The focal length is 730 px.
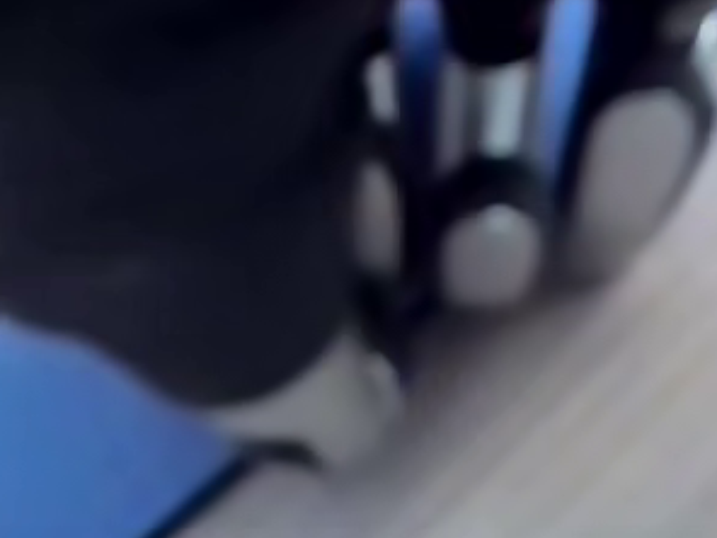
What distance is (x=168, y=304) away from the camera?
0.225 feet

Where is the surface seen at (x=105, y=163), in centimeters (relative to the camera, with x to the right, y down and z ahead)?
(-1.8, -0.8, 5.5)

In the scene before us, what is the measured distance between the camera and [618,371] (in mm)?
106

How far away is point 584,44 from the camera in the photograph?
0.363 ft

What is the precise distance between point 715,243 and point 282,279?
0.251 feet

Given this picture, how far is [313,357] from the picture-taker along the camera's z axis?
0.088 metres

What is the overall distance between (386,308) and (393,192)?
0.017 meters

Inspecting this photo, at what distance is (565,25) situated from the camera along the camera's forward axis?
11.1 cm

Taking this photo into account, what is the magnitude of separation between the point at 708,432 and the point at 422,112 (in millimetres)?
58

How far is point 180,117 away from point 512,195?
64 mm

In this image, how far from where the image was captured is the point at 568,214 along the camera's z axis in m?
0.117

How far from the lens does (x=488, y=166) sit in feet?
0.363

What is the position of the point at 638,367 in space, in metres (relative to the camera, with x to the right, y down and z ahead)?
(0.041, 0.014, 0.104)

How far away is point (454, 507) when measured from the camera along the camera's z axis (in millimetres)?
107

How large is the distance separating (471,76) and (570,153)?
0.020 meters

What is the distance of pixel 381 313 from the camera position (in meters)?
0.104

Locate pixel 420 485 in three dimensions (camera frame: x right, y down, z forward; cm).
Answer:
(1.0, 3.5, 11.6)
